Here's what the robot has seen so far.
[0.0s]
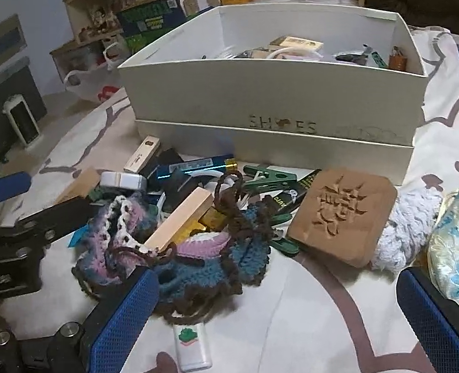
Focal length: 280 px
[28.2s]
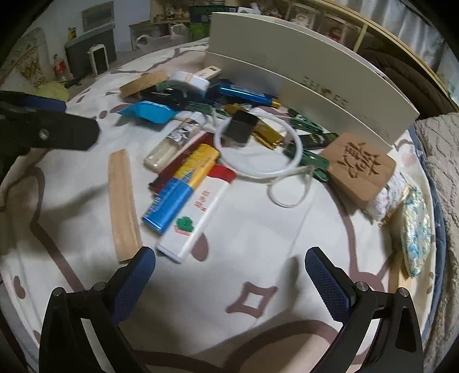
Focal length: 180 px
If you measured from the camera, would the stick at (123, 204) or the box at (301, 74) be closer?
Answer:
stick
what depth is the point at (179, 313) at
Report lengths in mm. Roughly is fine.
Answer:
91
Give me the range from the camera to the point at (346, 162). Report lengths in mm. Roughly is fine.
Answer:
147
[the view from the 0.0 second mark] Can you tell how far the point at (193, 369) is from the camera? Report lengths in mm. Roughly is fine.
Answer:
160
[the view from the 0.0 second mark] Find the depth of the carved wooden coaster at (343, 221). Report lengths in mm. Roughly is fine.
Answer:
180
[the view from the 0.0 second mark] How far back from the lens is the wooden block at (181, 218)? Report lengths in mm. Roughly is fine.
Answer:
230
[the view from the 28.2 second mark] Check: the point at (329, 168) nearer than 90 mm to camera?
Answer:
No.
